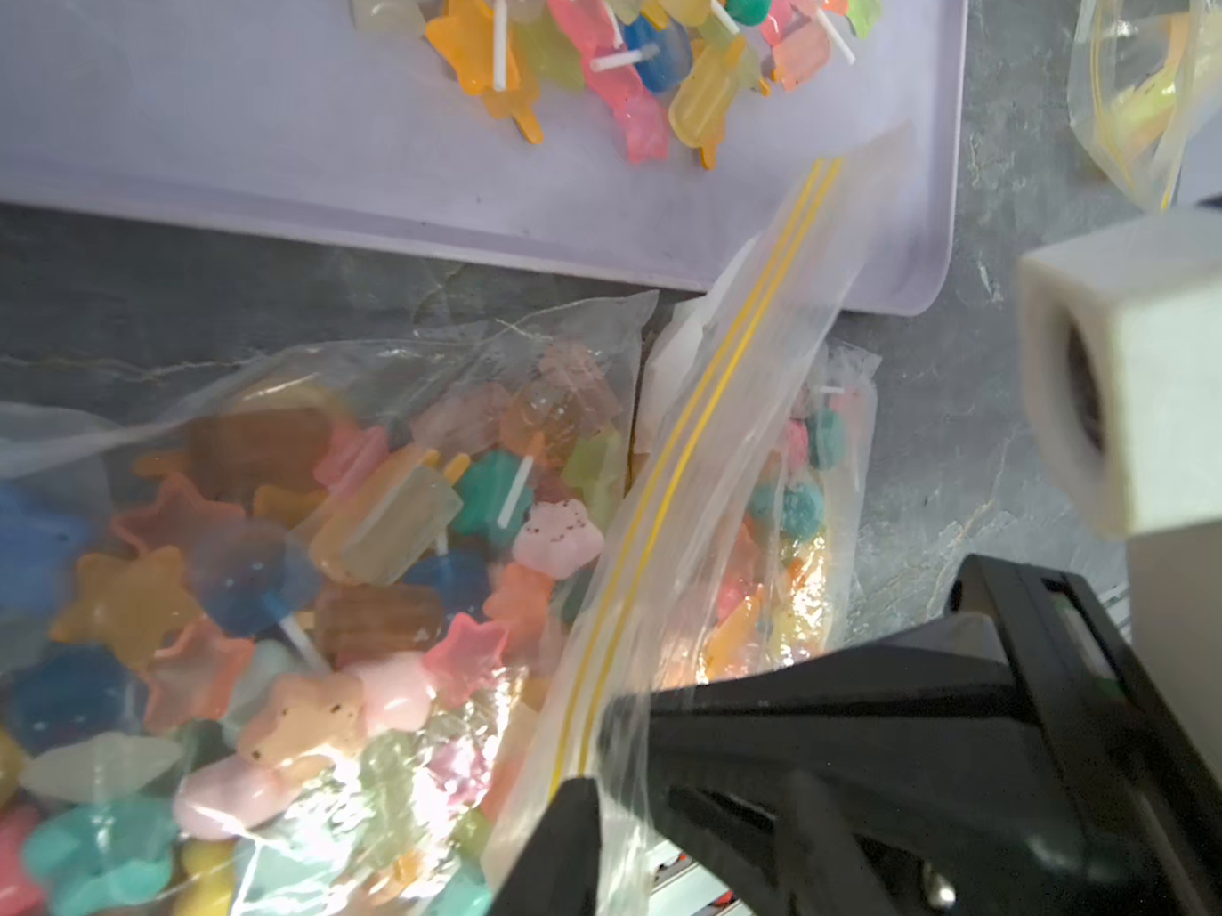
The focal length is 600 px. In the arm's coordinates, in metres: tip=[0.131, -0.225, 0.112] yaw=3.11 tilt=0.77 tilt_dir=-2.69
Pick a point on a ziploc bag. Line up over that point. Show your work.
Ziploc bag: pixel (179, 654)
Where the gripper would land: (612, 760)
Error right in the picture ≈ -0.059 m
Error up in the picture ≈ 0.016 m
Picture right, in the arm's axes = (cos(yaw), sin(yaw)) = (cos(3.11), sin(3.11)) = (-1.000, 0.032)
Picture up, in the arm's axes = (-sin(yaw), cos(yaw)) = (-0.032, -1.000)
Move = error right × picture right + error up × picture up = -0.059 × (-1.000, 0.032) + 0.016 × (-0.032, -1.000) = (0.058, -0.018) m
Target = tip + move = (0.131, -0.225) + (0.058, -0.018) = (0.189, -0.243) m
Distance to move = √(0.058² + (-0.018)²) = 0.061 m
Lined up already (within 0.02 m)? 0.061 ≥ 0.02, so no
